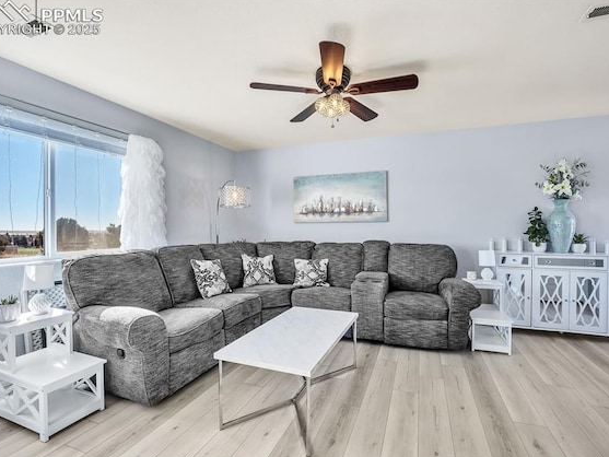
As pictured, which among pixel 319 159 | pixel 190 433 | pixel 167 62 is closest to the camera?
pixel 190 433

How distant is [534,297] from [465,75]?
2453 mm

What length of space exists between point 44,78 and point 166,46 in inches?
48.0

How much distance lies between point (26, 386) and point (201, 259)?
179 cm

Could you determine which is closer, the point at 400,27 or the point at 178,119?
the point at 400,27

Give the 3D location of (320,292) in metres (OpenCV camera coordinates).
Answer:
(0.19, 0.72, 3.30)

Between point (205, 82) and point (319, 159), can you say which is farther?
point (319, 159)

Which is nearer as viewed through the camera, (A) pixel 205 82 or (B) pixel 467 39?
(B) pixel 467 39

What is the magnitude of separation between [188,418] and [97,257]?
1.46 m

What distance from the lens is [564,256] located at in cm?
300

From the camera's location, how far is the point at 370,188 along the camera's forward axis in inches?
160

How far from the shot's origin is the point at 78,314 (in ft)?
7.19

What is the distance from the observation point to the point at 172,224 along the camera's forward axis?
3.59 metres

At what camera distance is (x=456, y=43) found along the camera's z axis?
1.89 metres

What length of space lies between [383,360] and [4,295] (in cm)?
300

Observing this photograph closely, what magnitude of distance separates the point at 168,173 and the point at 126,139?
606mm

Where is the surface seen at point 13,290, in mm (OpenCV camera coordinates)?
(-2139, 456, 2260)

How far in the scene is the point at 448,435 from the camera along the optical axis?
64.3 inches

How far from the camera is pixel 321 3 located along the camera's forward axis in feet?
5.21

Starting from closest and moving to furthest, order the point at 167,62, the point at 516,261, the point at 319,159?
the point at 167,62 < the point at 516,261 < the point at 319,159

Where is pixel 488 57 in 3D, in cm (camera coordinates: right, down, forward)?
(131, -122, 205)

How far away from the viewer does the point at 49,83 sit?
8.06ft

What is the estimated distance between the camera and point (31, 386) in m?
1.72
